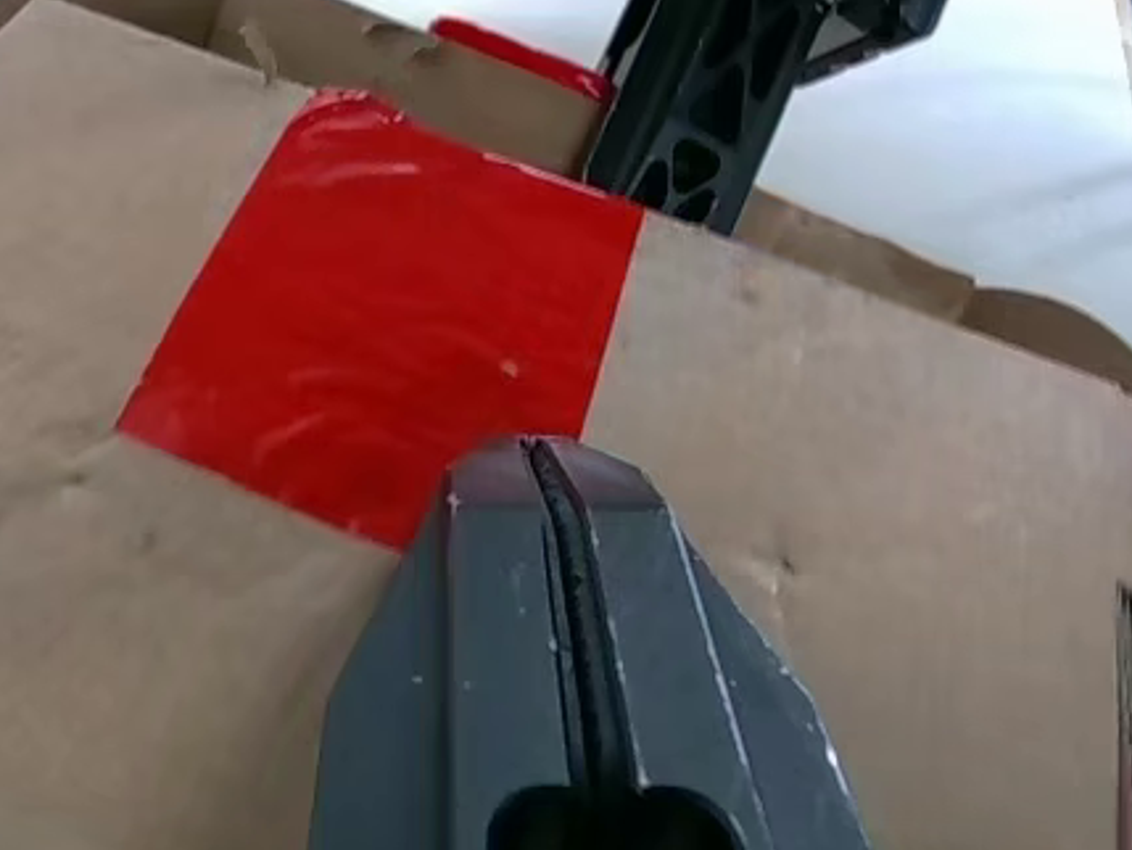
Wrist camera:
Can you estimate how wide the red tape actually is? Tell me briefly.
Edge to edge, the red tape spans 4.5 cm.

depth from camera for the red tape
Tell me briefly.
The red tape is at a depth of 11.5 cm.

